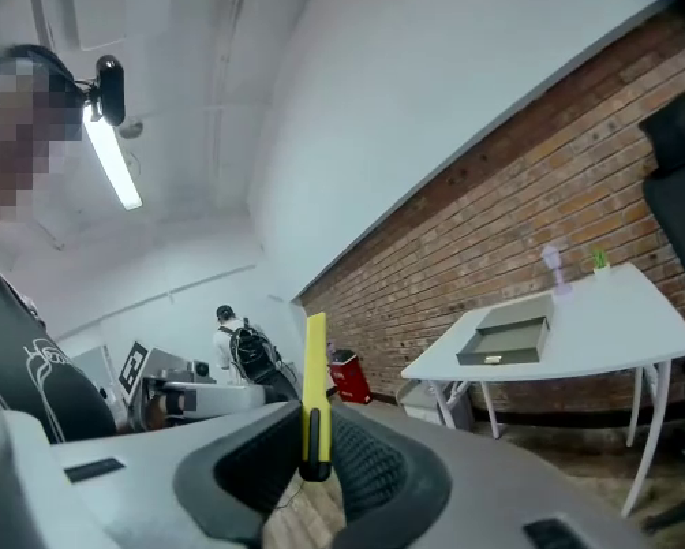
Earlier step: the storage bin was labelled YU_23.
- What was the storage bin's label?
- YU_23
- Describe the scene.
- A gripper holds up a slim upright object in a room with white walls and a brick wall. A white table with a few items stands to the right. On the left are a person close to the camera and another farther back wearing a black backpack.
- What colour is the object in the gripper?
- Yellow
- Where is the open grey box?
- On the white table
- how far away is the surface at [250, 235] from the camera in this shot
I need it in cm.
- 274.9 centimetres
